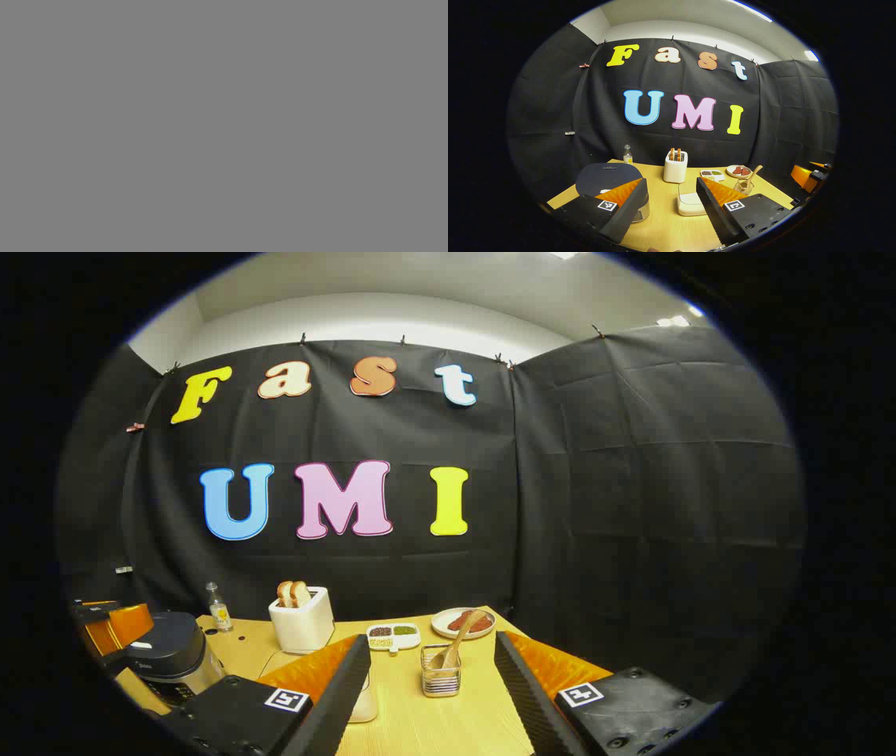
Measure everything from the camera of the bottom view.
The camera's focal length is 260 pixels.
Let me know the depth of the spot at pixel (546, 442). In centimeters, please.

It's about 119.7 centimeters away.

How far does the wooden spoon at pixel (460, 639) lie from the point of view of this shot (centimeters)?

Estimated at 43.3 centimeters.

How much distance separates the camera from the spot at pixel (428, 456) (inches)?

Around 41.2 inches.

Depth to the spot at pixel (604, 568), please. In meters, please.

0.862 meters or so.

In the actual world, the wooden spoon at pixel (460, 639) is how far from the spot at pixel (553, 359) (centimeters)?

Looks like 160.0 centimeters.

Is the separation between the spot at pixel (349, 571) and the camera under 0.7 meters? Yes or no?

No

